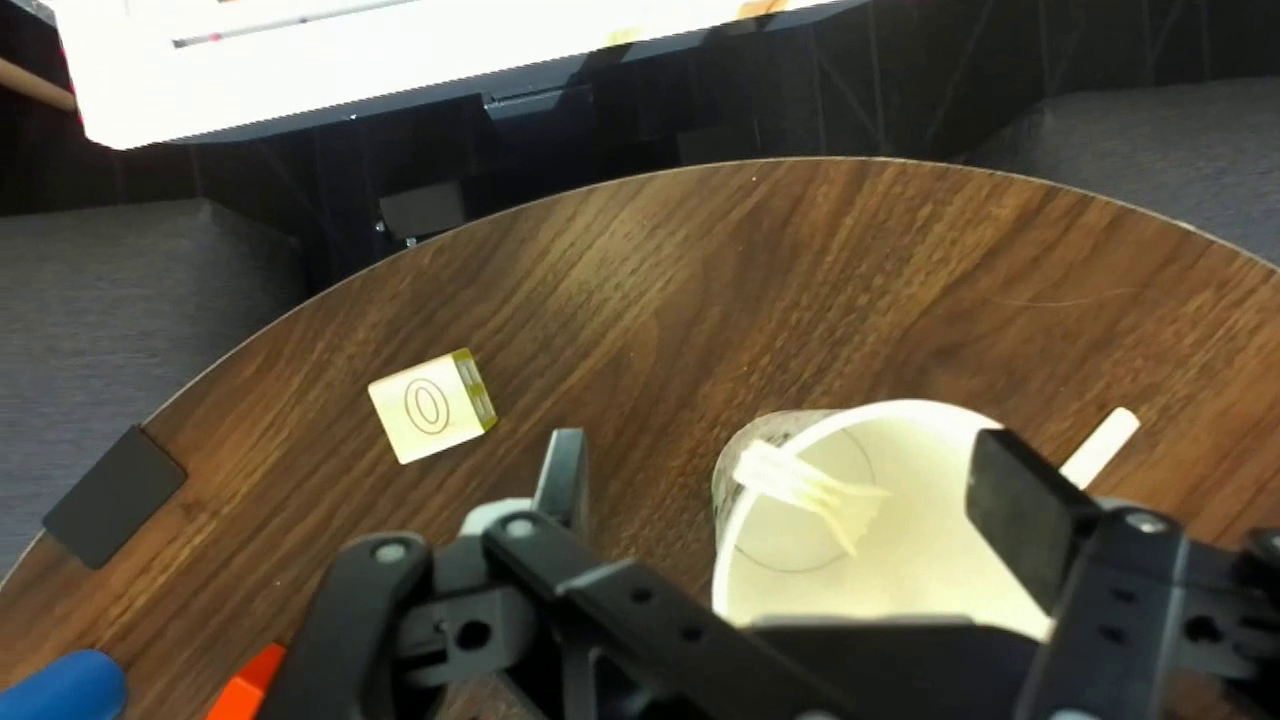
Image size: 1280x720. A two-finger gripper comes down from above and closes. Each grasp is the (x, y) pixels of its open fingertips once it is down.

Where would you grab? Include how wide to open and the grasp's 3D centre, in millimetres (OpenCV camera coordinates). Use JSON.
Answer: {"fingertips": [[376, 429], [511, 375]], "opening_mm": 54, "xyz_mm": [-75, 14, 273]}

